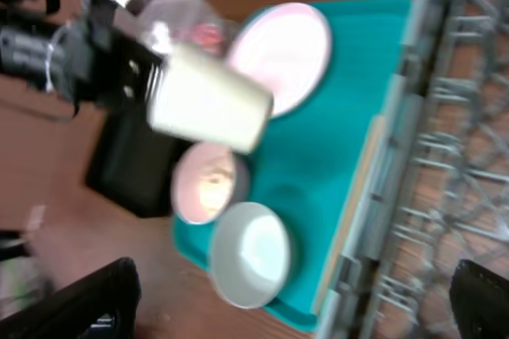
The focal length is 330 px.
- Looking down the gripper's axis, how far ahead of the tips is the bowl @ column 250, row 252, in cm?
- 27.0 cm
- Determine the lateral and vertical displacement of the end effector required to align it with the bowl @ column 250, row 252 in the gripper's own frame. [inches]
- 2.3 in left and 8.9 in down
